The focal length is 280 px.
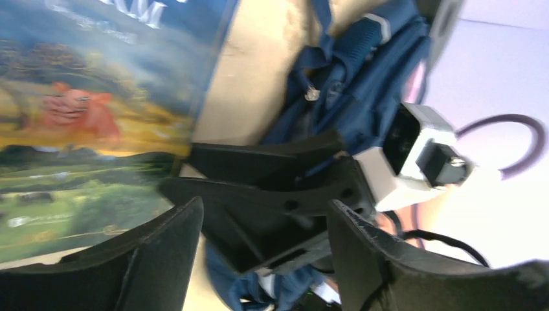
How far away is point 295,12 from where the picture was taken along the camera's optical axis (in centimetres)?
24.8

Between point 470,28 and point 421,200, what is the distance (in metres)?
0.758

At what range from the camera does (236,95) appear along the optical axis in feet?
0.762

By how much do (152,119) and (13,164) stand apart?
6.7cm

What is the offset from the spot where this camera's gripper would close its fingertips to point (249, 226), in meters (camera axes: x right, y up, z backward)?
(-0.011, -0.021, -0.033)

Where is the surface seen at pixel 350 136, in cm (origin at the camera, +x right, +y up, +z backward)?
(8.2, 2.3, -31.7)

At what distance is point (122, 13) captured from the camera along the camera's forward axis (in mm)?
132

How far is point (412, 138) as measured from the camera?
17.5cm

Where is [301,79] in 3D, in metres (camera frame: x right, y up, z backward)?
(0.023, 0.075, -0.272)

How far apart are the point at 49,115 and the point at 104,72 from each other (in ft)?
0.103

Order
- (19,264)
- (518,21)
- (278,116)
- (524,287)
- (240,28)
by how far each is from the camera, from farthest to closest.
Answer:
1. (518,21)
2. (278,116)
3. (240,28)
4. (19,264)
5. (524,287)

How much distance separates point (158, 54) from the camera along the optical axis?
0.504 feet

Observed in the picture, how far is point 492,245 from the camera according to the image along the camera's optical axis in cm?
73.0

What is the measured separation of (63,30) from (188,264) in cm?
11.3

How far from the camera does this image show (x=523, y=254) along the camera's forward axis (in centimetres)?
69.7

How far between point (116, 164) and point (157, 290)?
9.7 centimetres

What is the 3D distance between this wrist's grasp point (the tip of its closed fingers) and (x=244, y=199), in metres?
0.026

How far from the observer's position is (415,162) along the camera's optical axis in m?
0.177

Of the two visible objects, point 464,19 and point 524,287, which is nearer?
point 524,287

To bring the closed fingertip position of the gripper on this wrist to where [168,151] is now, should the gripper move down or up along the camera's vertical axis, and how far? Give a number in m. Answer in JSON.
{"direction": "up", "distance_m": 0.028}

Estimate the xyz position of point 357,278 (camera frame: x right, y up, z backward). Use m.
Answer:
(0.026, -0.039, -0.090)

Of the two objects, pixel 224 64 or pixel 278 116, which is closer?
pixel 224 64

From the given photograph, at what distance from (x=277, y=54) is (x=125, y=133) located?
15.1cm

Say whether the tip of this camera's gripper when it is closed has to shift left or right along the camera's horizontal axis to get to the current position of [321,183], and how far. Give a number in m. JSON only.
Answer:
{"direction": "right", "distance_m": 0.038}

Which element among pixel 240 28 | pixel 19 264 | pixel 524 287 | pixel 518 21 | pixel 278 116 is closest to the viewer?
pixel 524 287

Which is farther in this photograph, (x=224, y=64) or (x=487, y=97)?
(x=487, y=97)

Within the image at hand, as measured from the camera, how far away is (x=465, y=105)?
737 millimetres
